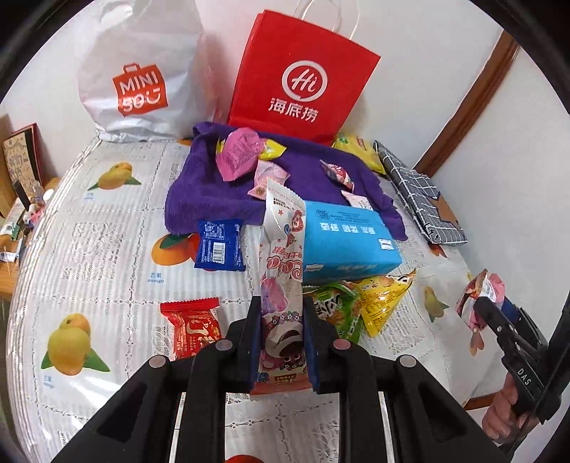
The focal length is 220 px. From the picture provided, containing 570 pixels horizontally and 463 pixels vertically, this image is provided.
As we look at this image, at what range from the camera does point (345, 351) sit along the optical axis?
0.241 feet

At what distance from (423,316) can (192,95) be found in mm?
504

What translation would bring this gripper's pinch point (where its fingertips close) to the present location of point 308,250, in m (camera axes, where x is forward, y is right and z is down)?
(0.069, 0.026, -0.032)

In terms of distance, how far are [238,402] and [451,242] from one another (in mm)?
563

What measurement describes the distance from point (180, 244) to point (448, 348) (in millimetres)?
418

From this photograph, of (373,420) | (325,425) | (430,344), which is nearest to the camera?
(373,420)

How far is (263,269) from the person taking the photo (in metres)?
0.111

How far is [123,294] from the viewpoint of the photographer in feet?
0.551

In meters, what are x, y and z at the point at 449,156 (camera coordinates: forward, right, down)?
(0.553, 0.596, -0.321)

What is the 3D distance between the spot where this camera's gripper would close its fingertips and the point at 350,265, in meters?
0.108

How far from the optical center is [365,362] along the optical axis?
0.218ft

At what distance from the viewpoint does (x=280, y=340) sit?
0.331 feet

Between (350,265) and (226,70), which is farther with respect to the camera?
(226,70)

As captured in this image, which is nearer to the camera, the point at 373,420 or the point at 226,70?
the point at 373,420

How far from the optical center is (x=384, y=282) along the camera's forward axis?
231 millimetres

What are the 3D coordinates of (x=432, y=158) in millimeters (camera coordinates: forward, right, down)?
(595, 539, -317)

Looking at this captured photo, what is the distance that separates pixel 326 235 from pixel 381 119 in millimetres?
513

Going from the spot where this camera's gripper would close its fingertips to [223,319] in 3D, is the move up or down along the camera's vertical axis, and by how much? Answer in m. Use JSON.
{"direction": "down", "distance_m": 0.032}

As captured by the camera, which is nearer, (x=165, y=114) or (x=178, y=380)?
(x=178, y=380)

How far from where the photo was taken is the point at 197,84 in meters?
0.261

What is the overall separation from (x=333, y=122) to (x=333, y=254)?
0.320 meters

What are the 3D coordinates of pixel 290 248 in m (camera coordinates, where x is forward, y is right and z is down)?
(0.117, 0.005, 0.000)

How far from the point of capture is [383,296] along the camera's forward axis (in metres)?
0.223

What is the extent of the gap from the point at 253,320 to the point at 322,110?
0.410 metres

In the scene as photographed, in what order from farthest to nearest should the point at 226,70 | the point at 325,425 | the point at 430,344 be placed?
the point at 226,70 → the point at 430,344 → the point at 325,425

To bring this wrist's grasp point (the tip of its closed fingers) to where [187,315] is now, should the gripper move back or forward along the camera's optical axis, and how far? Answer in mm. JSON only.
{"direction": "forward", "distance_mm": 30}

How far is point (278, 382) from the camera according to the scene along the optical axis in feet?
0.337
